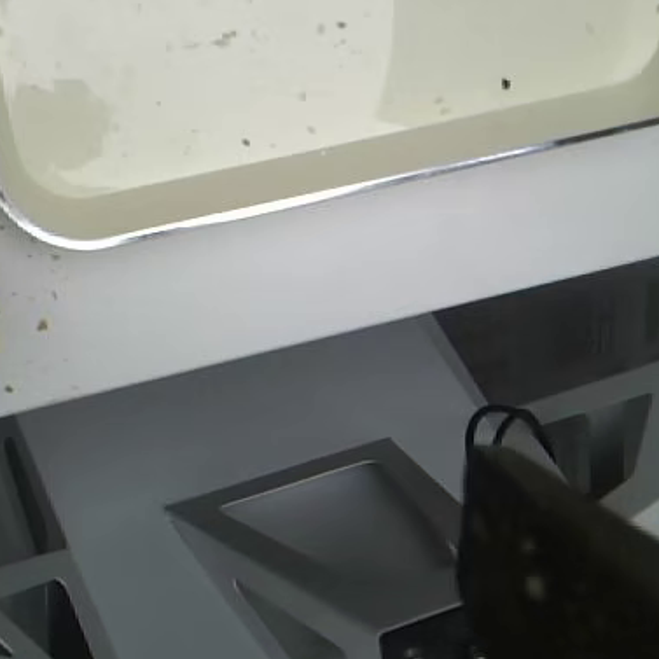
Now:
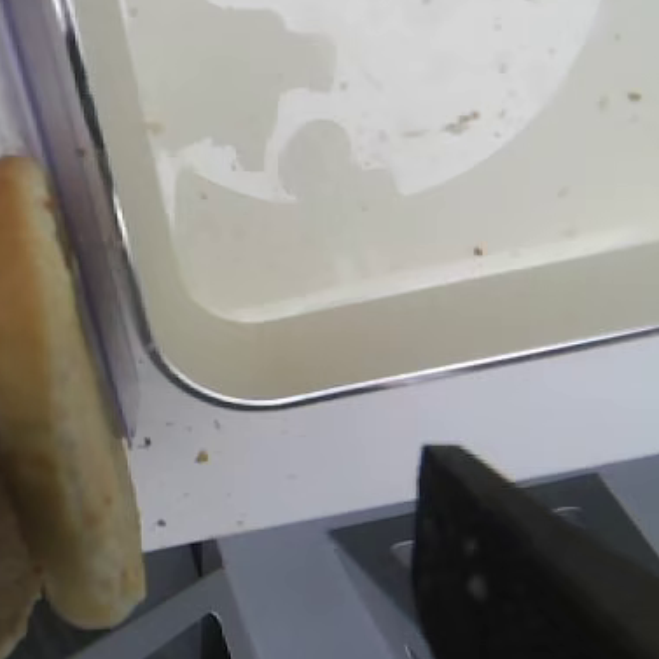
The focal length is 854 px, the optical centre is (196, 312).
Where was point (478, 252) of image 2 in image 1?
[245, 142]
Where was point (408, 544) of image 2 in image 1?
[233, 502]
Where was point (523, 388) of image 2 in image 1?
[290, 262]
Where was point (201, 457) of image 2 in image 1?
[42, 325]
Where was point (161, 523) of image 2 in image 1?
[9, 389]
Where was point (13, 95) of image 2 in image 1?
out of view
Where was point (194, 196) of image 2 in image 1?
[28, 89]
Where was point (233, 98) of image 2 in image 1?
[54, 11]
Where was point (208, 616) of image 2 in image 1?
[55, 581]
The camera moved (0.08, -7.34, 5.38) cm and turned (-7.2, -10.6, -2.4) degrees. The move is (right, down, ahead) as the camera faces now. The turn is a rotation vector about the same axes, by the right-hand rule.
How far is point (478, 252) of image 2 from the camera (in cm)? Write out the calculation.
Match in image 1: (245, 142)
Lens distortion: small
Without the rotation = (245, 142) rotated by (7.2, 10.6, 2.4) degrees = (422, 26)
Disparity in y = 26 − 252 = -226 px
Pixels from centre = 26 − 312 = -286 px
Depth = (focal length × move down − pixels from centre × move ahead) ÷ disparity = (854 × (-7.34) − (-286) × 5.38) ÷ (-226) = (-6268.36 − (-1538.68)) ÷ (-226) = -4729.68 ÷ (-226) = 20.9 cm
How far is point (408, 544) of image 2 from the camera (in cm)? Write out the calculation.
Match in image 1: (233, 502)
Lens distortion: small
Without the rotation = (233, 502) rotated by (7.2, 10.6, 2.4) degrees = (386, 400)
Disparity in y = 400 − 544 = -144 px
Pixels from centre = 400 − 312 = 88 px
Depth = (focal length × move down − pixels from centre × move ahead) ÷ disparity = (854 × (-7.34) − 88 × 5.38) ÷ (-144) = (-6268.36 − 473.44) ÷ (-144) = -6741.8 ÷ (-144) = 46.8 cm
